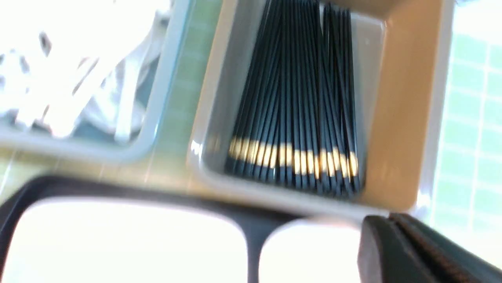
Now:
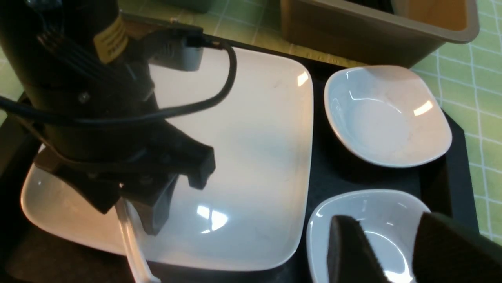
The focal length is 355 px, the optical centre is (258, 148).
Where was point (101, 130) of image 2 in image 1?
moved
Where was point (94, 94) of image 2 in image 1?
moved
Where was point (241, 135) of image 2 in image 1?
out of view
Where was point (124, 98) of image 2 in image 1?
moved
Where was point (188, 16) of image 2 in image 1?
hidden
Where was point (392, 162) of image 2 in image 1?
out of view
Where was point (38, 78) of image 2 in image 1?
moved
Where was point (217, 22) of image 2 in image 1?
hidden
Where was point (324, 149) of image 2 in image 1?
out of view
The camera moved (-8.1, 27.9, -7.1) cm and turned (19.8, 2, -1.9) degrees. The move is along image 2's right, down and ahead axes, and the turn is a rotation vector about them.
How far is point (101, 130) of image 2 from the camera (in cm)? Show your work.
In image 1: it moved, so can't triangulate
Estimated depth ≈ 18.8 cm
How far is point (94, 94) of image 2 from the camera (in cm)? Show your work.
In image 1: it moved, so can't triangulate
Estimated depth ≈ 17.6 cm
